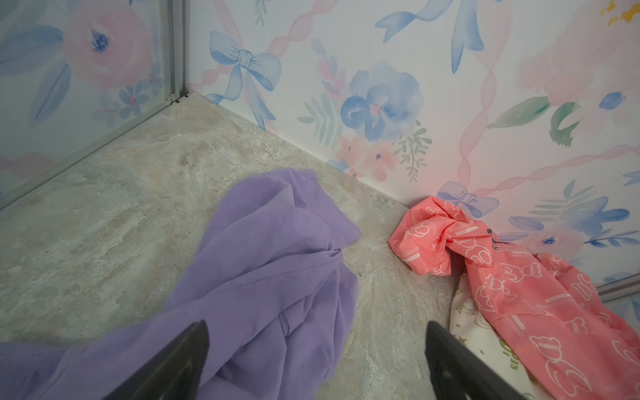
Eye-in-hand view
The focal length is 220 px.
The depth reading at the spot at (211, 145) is 16 inches.
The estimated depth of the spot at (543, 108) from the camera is 16 inches.
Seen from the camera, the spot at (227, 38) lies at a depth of 16 inches.
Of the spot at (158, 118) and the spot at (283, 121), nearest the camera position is the spot at (158, 118).
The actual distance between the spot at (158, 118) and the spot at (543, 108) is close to 26 inches.
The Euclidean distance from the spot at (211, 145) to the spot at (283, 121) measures 7 inches.
